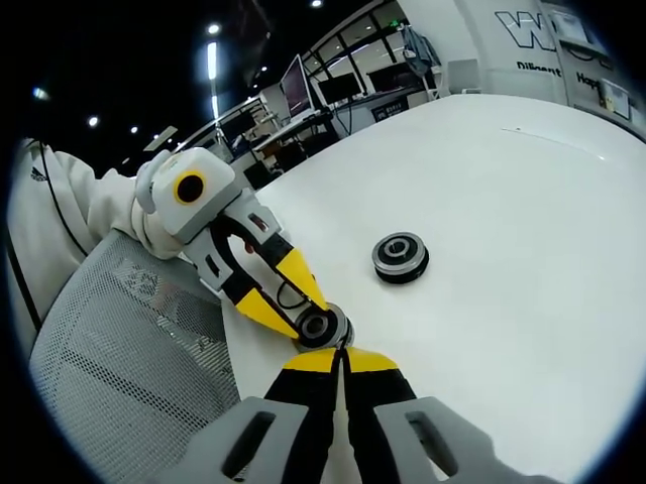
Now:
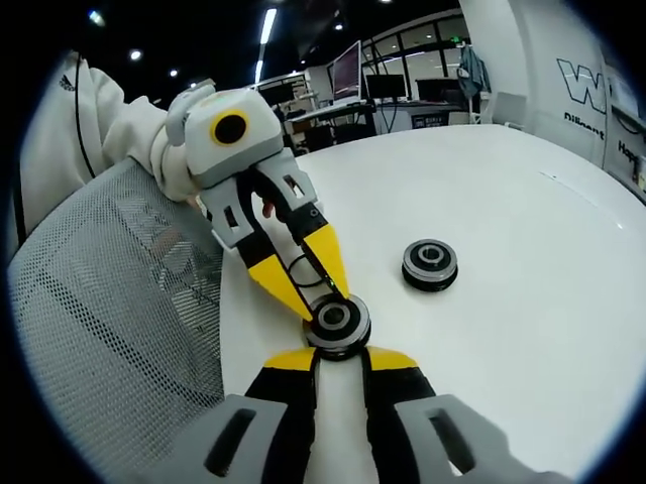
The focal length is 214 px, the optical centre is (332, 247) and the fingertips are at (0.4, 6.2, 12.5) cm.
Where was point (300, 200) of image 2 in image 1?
[266, 233]
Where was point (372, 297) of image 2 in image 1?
[352, 301]
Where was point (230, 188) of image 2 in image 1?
[206, 238]
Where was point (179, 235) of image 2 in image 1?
[175, 288]
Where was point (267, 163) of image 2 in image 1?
[232, 207]
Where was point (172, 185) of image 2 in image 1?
[158, 245]
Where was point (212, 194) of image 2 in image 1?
[192, 247]
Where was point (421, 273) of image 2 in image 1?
[391, 268]
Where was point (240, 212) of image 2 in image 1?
[219, 257]
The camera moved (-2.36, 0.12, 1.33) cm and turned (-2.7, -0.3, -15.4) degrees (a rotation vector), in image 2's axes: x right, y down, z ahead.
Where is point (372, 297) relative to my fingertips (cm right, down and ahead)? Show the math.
In image 1: (352, 301)
Lens distortion: small
Without the rotation = (352, 301) rotated by (2.7, 0.3, 15.4) degrees = (339, 294)
Shift in x = 339 - 372 = -33 px
Pixels from centre = 339 - 332 = 7 px
Depth = (focal length * move right - pixels from centre * move ahead) / shift = (214 * (-2.36) - 7 * 1.33) / (-33) = (-505.04 - 9.31) / (-33) = -514.35 / (-33) = 15.6 cm
Right of the camera: about 3.0 cm
Down from the camera: about 3.8 cm
From the fingertips = (right, down, depth) - fingertips = (3.0, 3.8, 15.6) - (0.4, 6.2, 12.5) = (2.6, -2.4, 3.1) cm
Between the fingers? no
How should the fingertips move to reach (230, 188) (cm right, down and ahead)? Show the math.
In image 1: (206, 238)
Lens distortion: too large to triangulate
Depth: about 14.3 cm
Right of the camera: about -7.6 cm
Down from the camera: about -4.5 cm
From the fingertips = (right, down, depth) - fingertips = (-7.6, -4.5, 14.3) - (0.4, 6.2, 12.5) = (-8.0, -10.7, 1.8) cm
Between the fingers? no
